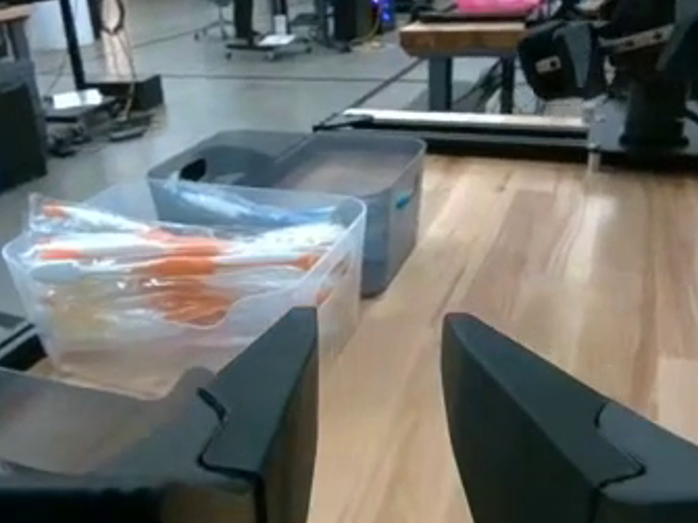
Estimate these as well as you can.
camera-to-surface at (532, 80) distance (mm): 558
Euclidean the surface at (303, 153)–the surface at (178, 42) (mm): 5576
the surface at (469, 30) depth estimate (mm): 1817
foreground pick, the surface at (303, 153) vs the surface at (213, 86): surface at (303, 153)
the surface at (546, 265) camera distance (mm): 504
distance from camera to the surface at (178, 42) (mm): 5682
dist the surface at (546, 265) to the surface at (469, 30) (mm): 1467
